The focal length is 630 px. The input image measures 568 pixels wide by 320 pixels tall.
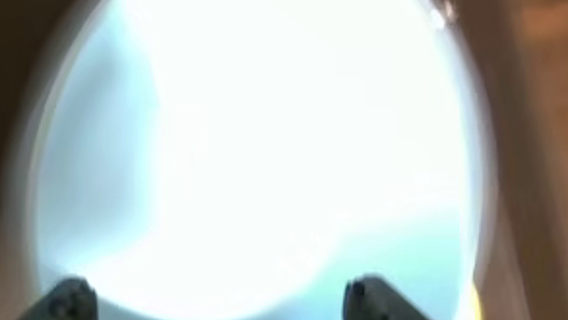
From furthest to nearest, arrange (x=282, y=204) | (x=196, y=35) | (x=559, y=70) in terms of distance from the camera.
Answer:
(x=559, y=70)
(x=282, y=204)
(x=196, y=35)

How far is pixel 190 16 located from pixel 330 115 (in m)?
0.050

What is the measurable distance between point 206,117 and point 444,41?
0.109 metres

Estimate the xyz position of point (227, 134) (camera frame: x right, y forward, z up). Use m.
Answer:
(-0.016, 0.172, 0.007)

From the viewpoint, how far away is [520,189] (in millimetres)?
242

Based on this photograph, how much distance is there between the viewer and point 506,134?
9.52 inches

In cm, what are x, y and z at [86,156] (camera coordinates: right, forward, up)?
(-5.0, 15.5, 0.1)

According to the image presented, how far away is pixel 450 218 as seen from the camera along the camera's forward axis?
0.182m

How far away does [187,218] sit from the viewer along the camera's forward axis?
17.0 cm

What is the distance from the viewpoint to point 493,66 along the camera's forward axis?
24.5cm

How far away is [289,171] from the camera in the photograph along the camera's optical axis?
0.596ft

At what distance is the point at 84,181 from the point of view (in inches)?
6.13

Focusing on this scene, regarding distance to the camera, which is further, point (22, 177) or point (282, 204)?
point (282, 204)

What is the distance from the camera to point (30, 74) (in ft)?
0.532

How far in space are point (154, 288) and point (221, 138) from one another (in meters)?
0.043

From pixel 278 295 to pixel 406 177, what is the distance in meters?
0.049

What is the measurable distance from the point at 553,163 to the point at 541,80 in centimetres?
3.3

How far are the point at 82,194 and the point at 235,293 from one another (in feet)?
0.166

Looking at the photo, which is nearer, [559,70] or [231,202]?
[231,202]

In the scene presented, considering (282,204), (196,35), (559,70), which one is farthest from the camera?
(559,70)

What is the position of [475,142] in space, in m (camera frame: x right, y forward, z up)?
(0.069, 0.238, 0.007)

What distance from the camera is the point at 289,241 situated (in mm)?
184
